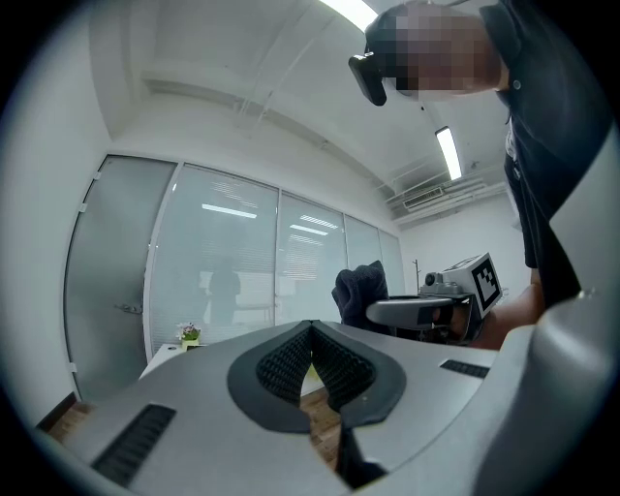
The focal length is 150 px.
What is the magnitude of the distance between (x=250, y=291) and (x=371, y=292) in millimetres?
1233

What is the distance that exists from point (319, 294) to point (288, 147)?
76.52 inches

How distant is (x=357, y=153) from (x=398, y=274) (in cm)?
254.9

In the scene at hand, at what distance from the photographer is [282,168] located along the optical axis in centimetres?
163.7

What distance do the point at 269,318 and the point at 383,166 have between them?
9.853 feet

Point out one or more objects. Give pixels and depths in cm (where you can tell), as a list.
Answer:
- lit ceiling lamp [449,154]
- glass partition [222,276]
- dark cloth [360,289]: 16.2 cm

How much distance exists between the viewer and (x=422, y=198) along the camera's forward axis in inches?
103.26

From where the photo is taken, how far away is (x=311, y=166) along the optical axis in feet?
6.37

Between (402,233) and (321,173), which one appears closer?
(321,173)

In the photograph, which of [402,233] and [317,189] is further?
[402,233]

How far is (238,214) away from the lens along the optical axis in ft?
4.13

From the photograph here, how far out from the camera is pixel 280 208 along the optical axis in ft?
5.01

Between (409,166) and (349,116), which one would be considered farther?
(409,166)

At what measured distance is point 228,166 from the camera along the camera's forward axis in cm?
125.2

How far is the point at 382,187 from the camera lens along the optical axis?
3042mm

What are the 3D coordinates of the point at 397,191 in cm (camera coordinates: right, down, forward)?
(192.7, -129.7, 286.8)

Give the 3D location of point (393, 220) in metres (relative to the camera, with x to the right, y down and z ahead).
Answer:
(1.972, -0.694, 3.199)

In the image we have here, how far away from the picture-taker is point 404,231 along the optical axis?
3.29 m
